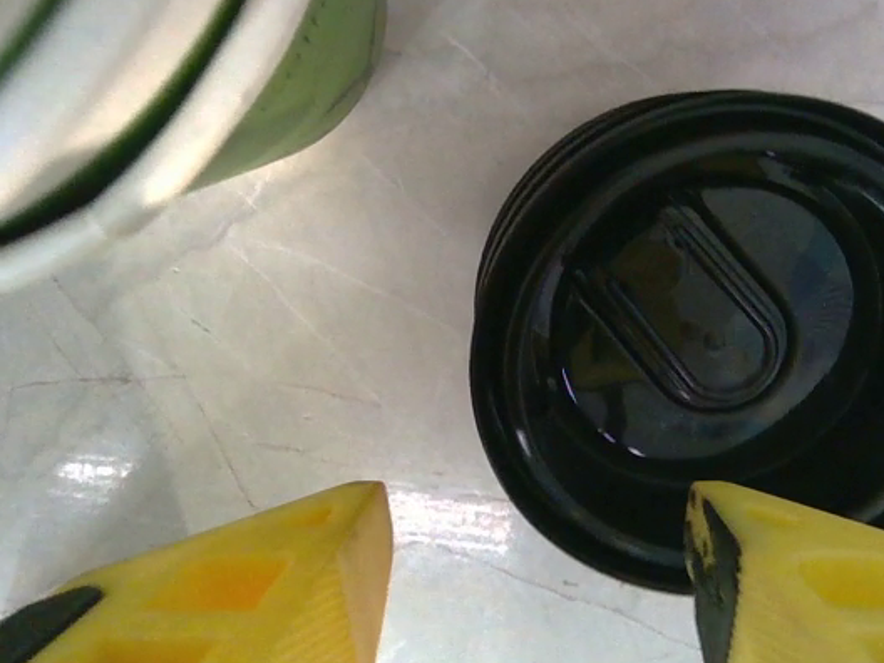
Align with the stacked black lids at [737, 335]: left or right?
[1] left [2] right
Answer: 2
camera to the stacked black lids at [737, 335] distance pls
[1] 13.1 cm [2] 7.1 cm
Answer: 1
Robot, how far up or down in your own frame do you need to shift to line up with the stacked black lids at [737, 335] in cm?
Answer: Up 0.3 cm
